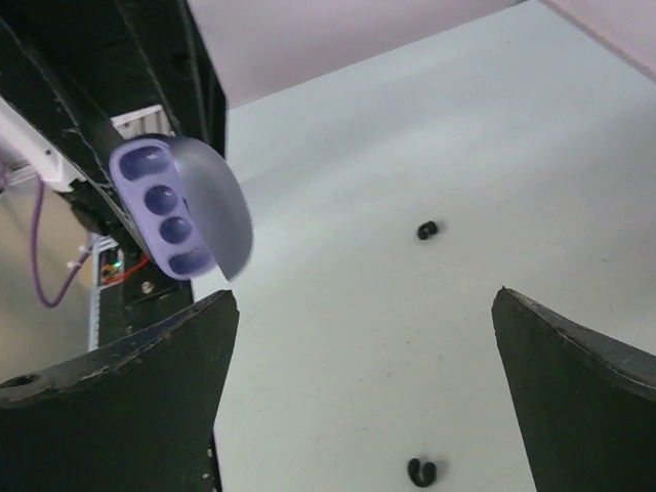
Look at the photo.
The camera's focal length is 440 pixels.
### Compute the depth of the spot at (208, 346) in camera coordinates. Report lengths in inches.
4.9

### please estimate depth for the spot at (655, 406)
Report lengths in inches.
2.4

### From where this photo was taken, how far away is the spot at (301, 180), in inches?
25.2

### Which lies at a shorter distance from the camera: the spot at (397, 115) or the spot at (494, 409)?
spot at (494, 409)

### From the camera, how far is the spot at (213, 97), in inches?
8.4

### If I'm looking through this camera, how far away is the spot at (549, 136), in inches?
22.8

